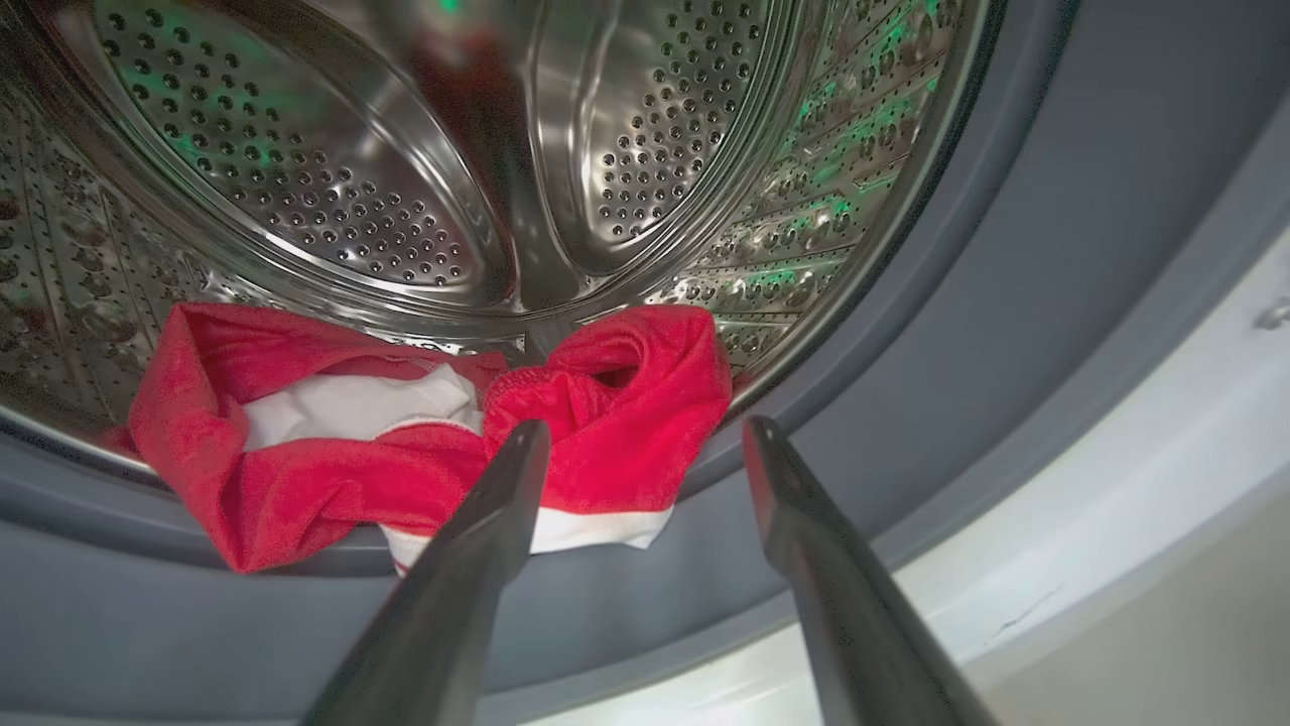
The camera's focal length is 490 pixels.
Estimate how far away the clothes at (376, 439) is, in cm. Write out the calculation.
Actual size ≈ 20.6 cm
Endpoints: (134, 439), (706, 440)
Apparent size = √((706 - 134)² + (440 - 439)²) = 572 px
Depth = focal length × actual size / apparent size = 490 × 20.6 / 572 = 17.6 cm
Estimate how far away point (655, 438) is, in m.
0.19
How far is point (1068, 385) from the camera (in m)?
0.10
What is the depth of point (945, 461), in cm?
12.7
